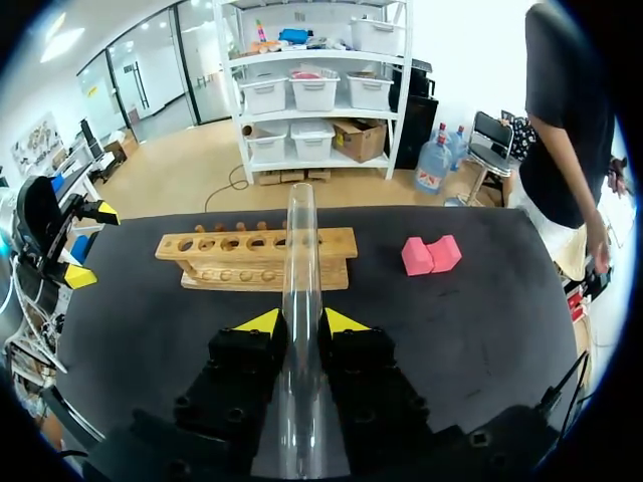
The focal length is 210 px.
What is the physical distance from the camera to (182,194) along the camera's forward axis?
1.69 metres

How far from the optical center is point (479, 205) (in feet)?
4.64

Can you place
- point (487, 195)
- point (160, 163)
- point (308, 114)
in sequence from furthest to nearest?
point (160, 163), point (487, 195), point (308, 114)

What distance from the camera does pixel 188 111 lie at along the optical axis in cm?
307.5

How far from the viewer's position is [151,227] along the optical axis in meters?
0.35

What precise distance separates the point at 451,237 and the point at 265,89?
1.29 meters

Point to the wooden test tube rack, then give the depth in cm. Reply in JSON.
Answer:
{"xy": [256, 257], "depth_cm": 21.2}

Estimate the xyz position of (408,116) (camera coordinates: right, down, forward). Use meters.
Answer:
(0.771, -0.905, 1.331)

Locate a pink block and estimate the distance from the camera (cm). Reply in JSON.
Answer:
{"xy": [435, 253], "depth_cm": 27.7}

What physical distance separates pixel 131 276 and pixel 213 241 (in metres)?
0.23

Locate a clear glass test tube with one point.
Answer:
(298, 291)

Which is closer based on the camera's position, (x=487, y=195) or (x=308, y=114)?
(x=308, y=114)

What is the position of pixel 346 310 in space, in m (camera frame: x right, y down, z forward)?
(0.048, 0.098, 0.255)

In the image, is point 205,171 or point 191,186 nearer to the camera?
point 191,186

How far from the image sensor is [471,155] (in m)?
1.01

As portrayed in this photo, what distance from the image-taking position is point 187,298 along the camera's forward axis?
0.27 meters

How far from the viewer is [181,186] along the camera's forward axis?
69.73 inches

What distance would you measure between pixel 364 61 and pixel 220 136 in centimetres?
198.0

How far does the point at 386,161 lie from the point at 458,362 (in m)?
1.63

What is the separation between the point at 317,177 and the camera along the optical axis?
64.63 inches
